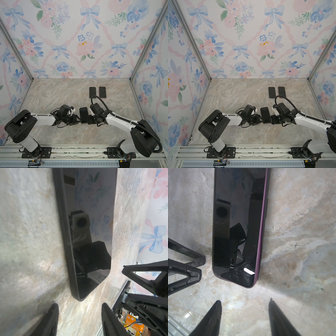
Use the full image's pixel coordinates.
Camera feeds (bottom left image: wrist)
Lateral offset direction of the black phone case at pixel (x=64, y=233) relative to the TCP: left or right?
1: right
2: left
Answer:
2
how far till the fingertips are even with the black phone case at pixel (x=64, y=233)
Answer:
20 mm
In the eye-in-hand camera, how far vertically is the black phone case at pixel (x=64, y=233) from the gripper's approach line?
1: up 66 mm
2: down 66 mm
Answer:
1
